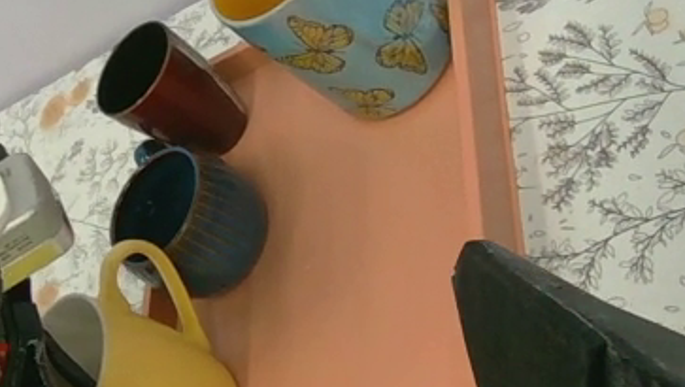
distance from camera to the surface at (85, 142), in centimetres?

69.5 cm

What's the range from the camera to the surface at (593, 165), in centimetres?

40.9 cm

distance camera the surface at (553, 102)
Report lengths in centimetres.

43.5 cm

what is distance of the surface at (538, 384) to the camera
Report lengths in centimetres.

11.7 cm

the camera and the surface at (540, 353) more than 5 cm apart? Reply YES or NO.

YES

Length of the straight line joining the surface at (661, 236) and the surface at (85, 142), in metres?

0.486 m

